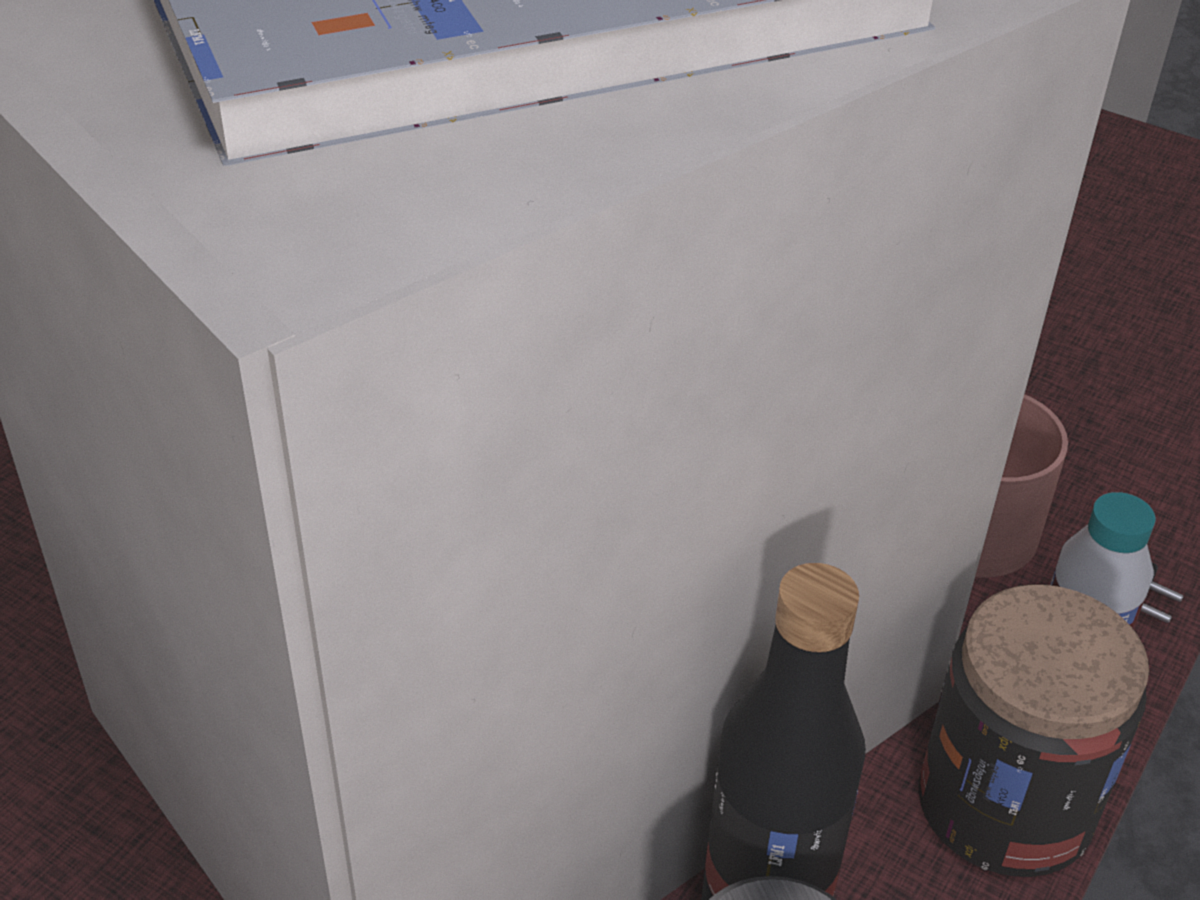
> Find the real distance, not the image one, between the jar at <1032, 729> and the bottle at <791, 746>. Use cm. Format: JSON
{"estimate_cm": 13.5}
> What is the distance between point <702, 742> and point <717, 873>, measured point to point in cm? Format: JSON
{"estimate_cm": 6.2}
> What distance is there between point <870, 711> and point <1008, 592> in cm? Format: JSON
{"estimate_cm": 10.1}
